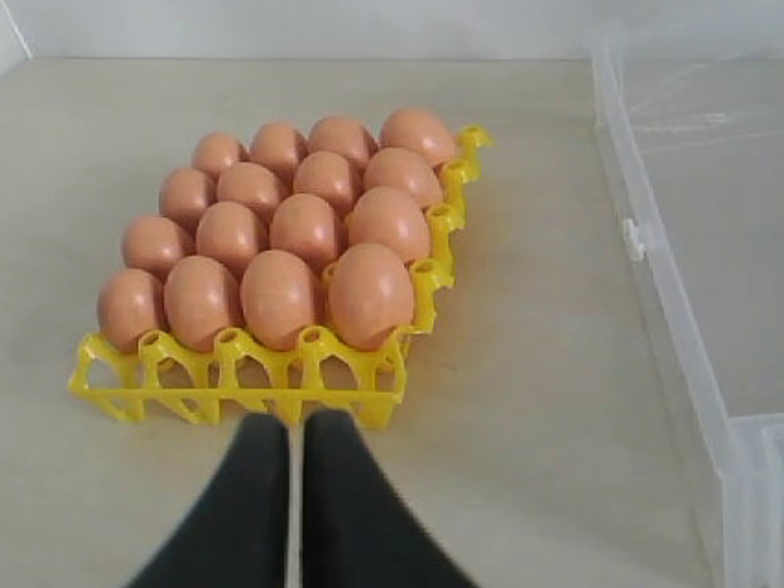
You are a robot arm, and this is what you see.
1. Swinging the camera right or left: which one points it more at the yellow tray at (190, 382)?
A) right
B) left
B)
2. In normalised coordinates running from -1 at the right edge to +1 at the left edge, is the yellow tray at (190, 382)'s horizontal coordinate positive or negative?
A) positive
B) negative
A)
